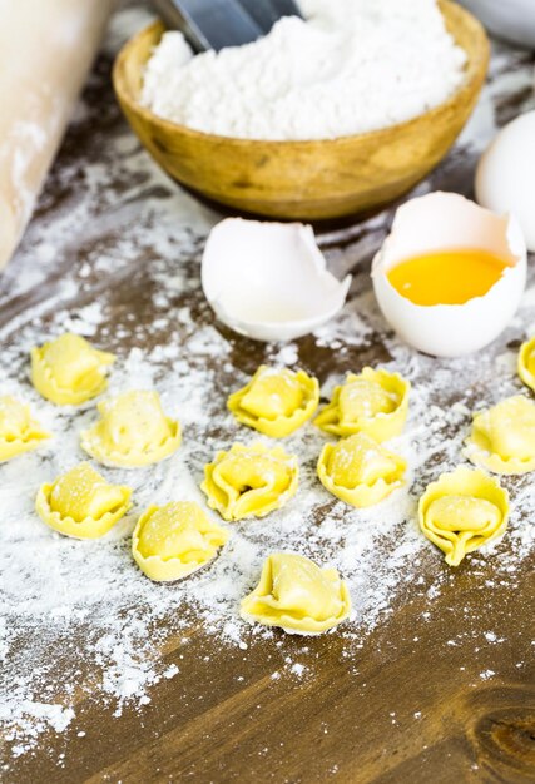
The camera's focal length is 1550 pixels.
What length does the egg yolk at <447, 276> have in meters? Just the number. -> 0.035
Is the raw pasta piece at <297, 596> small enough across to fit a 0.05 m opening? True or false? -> True.
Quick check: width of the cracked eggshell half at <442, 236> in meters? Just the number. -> 0.044
